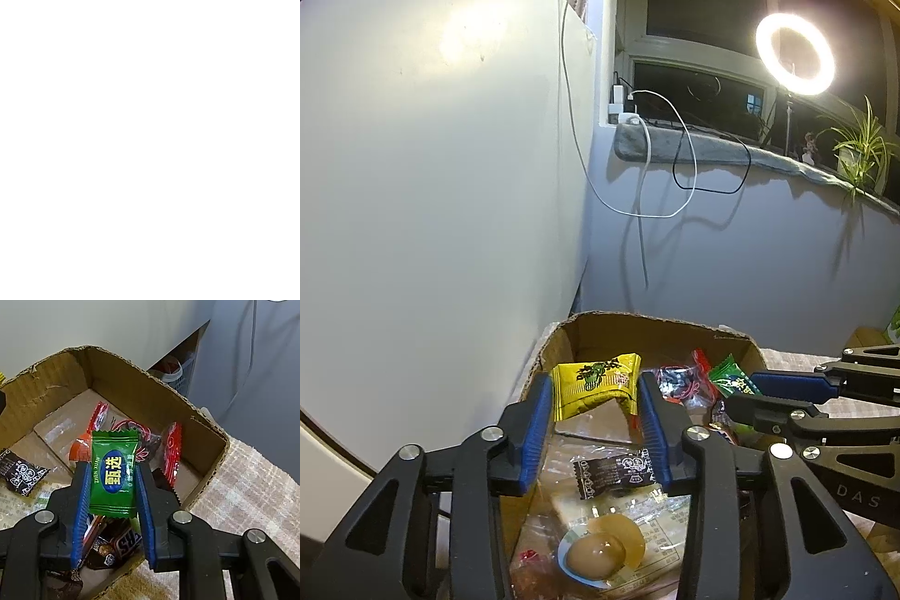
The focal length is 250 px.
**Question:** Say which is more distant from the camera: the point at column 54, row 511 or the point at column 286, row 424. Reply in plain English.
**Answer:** The more distant is the point at column 286, row 424.

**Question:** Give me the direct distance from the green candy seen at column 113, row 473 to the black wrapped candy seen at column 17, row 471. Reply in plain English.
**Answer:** Around 8.5 centimetres.

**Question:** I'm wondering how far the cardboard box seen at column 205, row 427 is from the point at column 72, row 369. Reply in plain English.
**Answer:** Somewhere around 14.0 centimetres.

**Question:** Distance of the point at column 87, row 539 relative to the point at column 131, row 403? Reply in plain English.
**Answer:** About 13.5 centimetres apart.

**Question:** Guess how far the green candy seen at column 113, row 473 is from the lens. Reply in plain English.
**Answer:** I'd say 12.2 centimetres.

